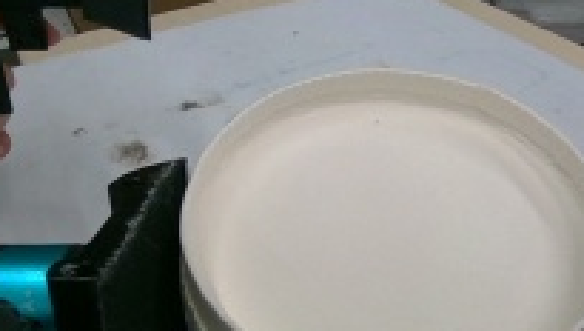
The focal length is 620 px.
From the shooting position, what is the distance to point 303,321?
0.248ft

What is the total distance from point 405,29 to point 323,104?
0.486 m

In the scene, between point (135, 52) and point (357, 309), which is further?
point (135, 52)

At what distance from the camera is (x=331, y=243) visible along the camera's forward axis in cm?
8.3

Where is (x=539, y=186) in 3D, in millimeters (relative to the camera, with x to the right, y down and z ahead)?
(36, 3, 88)

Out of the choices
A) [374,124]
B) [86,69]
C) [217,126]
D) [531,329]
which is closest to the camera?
[531,329]

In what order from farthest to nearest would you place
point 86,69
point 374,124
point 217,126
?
point 86,69
point 217,126
point 374,124

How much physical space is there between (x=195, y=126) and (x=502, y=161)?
0.366m

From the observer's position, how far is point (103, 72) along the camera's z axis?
20.48 inches

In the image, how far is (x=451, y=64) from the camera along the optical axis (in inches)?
19.76

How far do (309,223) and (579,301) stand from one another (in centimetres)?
3.7

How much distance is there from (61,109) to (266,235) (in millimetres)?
424

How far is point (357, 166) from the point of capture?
0.299ft

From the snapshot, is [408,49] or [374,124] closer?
[374,124]

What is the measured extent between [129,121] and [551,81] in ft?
1.040

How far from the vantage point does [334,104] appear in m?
0.098

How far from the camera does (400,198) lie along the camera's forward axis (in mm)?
87

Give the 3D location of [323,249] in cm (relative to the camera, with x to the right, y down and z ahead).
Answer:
(0.4, 1.1, 8.3)

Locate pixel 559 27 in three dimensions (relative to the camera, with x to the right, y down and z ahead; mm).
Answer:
(916, -470, 2116)

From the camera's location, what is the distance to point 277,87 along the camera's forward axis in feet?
1.589

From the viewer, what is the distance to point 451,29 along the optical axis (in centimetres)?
55.8

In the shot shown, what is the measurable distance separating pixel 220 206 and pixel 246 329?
19 millimetres
